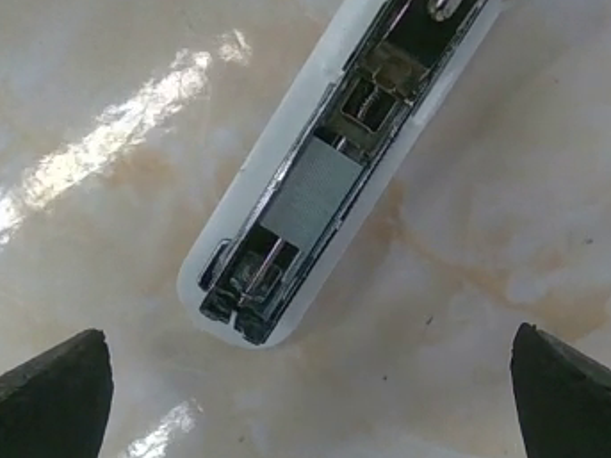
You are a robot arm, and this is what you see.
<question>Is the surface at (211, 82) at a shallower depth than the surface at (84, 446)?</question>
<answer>no</answer>
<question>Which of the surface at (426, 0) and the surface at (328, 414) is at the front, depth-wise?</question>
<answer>the surface at (426, 0)</answer>
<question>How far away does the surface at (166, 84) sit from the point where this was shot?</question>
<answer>0.160 m</answer>
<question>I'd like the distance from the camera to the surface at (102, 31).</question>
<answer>0.157 m</answer>
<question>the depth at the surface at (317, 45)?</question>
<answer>0.152 m</answer>
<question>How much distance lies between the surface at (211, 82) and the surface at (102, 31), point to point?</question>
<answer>0.026 m</answer>
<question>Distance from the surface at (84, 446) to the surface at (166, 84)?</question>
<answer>0.079 m</answer>
